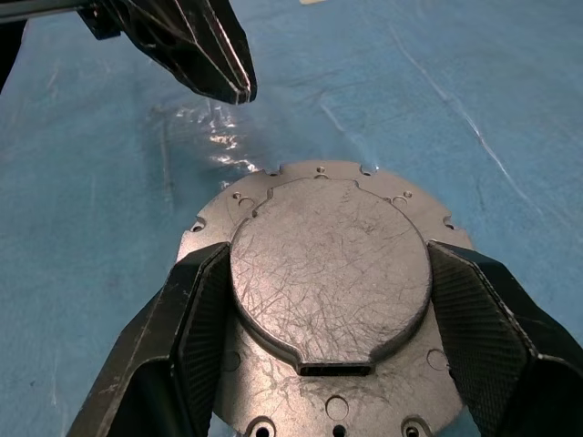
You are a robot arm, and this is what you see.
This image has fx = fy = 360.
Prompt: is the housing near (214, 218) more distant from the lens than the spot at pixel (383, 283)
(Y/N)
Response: Y

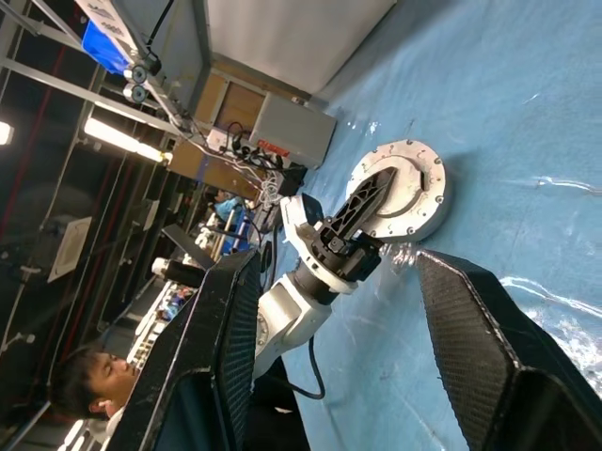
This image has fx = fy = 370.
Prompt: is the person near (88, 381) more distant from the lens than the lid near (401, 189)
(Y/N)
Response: Y

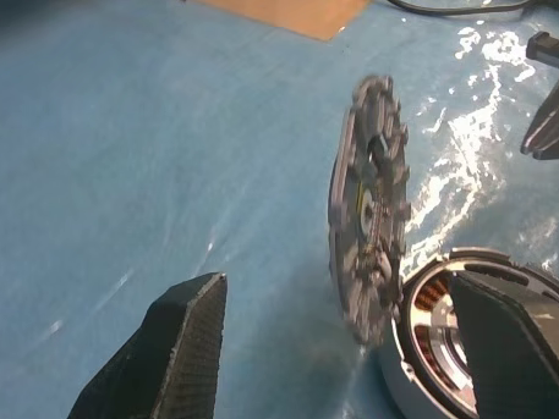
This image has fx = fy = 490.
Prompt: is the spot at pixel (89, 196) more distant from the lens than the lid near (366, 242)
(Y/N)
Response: Y

